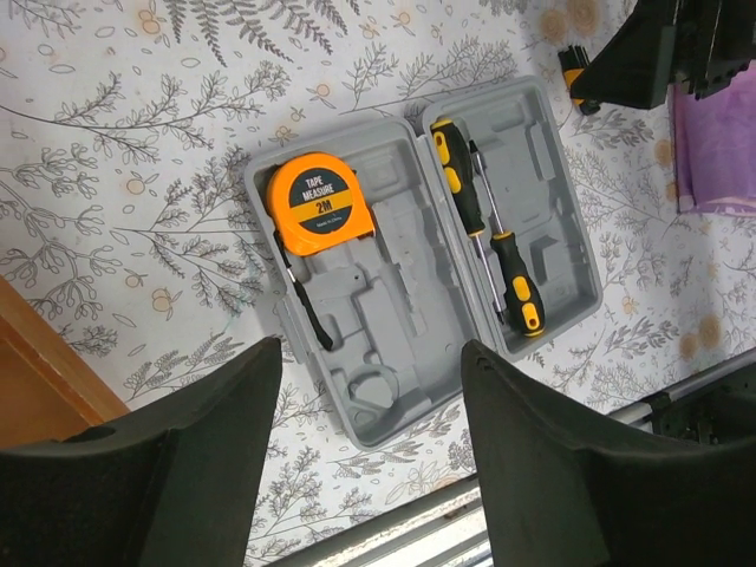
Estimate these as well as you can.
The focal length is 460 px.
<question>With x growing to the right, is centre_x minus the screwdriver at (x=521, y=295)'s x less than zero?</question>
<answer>Yes.</answer>
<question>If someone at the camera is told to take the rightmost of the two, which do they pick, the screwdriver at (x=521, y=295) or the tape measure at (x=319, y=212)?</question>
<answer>The screwdriver.</answer>
